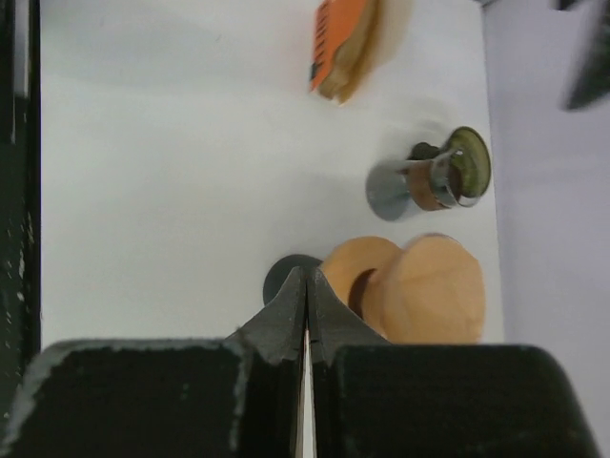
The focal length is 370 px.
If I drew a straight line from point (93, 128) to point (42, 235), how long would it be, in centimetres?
11.0 cm
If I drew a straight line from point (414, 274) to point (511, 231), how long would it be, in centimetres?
53.6 cm
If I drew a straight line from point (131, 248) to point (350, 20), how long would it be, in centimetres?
34.7 cm
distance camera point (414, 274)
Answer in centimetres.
26.1 cm
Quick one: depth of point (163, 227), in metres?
0.379 m
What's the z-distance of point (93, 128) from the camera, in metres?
0.354 m
